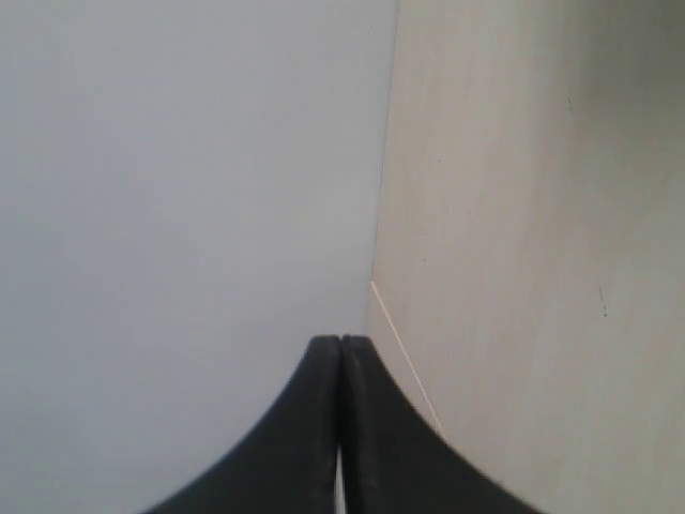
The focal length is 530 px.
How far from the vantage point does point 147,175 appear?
613 mm

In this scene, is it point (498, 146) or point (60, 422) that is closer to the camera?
point (498, 146)

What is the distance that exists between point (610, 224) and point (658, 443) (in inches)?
4.36

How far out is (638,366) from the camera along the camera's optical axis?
270 mm

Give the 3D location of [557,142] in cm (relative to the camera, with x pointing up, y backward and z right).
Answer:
(5.6, -32.7, 13.3)

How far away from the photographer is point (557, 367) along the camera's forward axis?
0.337m

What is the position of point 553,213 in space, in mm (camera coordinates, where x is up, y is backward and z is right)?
(12, -333, 134)

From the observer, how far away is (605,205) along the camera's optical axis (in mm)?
287

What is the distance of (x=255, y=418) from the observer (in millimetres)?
817

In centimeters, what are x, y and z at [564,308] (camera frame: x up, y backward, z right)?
(-4.7, -32.6, 13.8)

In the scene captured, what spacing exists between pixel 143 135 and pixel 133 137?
0.038ft

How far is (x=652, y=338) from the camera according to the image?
26.0 cm

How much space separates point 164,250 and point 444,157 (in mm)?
367

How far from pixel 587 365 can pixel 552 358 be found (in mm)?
34

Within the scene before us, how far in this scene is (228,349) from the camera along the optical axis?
748 mm

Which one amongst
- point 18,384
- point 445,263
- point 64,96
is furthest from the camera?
point 18,384

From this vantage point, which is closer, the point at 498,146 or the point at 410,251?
the point at 498,146

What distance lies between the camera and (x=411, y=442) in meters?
0.076

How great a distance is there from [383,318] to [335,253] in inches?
4.36

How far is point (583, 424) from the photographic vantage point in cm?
31.4

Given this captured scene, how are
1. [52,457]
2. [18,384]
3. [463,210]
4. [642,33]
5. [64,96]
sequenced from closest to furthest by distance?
[642,33] → [463,210] → [64,96] → [18,384] → [52,457]

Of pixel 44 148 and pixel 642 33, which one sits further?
pixel 44 148

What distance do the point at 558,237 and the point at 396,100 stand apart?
0.344m
